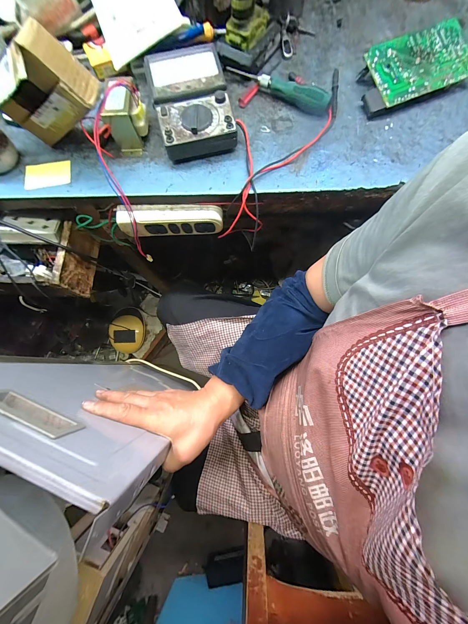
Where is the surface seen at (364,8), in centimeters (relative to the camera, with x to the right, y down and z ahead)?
(24.8, -57.8, 46.4)

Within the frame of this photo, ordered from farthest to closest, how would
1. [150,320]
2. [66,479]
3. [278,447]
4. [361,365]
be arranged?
1. [150,320]
2. [278,447]
3. [361,365]
4. [66,479]

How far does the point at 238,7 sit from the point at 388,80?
0.252 metres

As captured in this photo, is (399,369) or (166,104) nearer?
(399,369)

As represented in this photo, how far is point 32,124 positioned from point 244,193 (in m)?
0.327

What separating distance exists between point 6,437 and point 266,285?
3.395 ft

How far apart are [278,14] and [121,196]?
1.601 feet

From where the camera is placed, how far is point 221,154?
0.380 m

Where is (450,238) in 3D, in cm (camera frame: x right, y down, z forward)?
(15.6, -5.3, 17.6)

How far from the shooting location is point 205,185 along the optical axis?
37.7cm

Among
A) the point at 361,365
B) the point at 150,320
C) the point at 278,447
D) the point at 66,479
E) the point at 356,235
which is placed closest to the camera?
the point at 66,479

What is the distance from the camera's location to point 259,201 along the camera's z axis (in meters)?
0.392

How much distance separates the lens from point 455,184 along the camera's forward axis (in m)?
0.174

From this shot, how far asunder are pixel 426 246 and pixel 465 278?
0.127 feet

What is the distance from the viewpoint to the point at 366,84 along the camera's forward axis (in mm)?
414

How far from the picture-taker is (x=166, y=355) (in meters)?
1.128

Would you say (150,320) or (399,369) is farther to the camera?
(150,320)

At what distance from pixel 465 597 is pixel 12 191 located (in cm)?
64.5

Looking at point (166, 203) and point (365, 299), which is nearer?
point (365, 299)

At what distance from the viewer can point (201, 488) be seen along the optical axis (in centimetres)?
51.7

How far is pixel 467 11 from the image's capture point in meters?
0.453

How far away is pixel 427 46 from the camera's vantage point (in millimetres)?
388

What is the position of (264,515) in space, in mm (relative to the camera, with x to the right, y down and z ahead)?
(58, 388, 466)
